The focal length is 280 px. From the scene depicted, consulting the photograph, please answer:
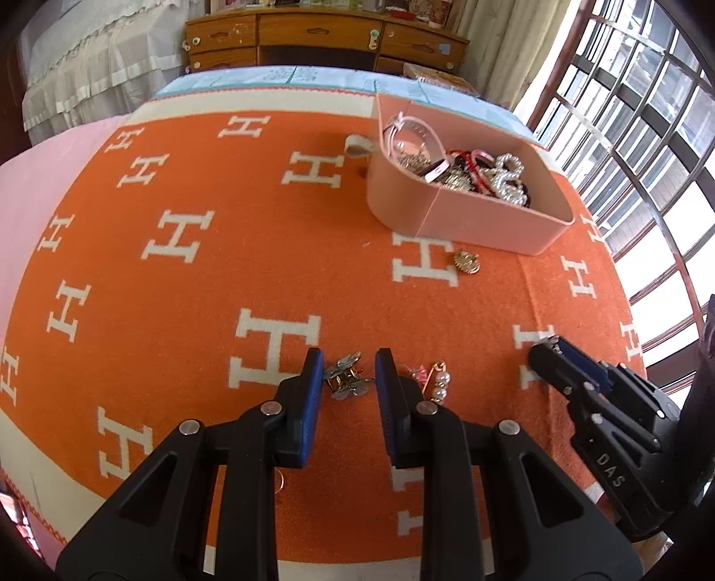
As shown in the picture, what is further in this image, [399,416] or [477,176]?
[477,176]

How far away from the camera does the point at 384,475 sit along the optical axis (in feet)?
0.36

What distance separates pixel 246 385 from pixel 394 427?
0.08m

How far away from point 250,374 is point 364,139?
17.9 centimetres

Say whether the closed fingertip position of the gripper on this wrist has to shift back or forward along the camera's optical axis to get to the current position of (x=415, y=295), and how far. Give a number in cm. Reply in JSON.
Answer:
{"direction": "forward", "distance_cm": 3.2}

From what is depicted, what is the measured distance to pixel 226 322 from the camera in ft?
0.46

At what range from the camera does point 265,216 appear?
17.8 cm

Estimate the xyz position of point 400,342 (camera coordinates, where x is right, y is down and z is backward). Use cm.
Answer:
(2.8, 3.4, -14.7)

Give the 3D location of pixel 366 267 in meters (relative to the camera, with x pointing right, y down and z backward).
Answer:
(0.010, -0.008, -0.167)

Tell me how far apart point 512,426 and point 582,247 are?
272 mm

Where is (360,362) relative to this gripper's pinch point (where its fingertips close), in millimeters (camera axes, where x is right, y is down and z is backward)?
(6, 8, -8)

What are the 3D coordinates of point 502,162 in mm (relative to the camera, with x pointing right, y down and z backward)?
(151, -116, -223)

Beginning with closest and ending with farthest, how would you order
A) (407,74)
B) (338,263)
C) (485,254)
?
(338,263) → (485,254) → (407,74)

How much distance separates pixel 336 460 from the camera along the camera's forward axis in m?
0.11

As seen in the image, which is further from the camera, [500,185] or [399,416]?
[500,185]

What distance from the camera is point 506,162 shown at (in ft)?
0.73

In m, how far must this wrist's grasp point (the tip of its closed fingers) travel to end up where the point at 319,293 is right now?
0.04

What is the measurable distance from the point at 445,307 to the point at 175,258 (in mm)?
175

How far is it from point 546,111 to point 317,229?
1036mm

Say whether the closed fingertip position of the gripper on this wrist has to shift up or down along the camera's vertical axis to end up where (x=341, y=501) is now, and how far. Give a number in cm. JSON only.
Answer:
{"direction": "down", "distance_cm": 7.2}

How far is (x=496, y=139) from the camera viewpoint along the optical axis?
8.91 inches

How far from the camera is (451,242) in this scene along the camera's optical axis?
188 mm

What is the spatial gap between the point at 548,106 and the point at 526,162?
82.4 centimetres

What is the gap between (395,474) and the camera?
4.35 inches

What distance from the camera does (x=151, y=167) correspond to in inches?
7.63

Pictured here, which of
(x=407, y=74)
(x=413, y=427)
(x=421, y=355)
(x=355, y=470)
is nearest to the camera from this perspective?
(x=413, y=427)

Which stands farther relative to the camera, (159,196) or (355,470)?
(159,196)
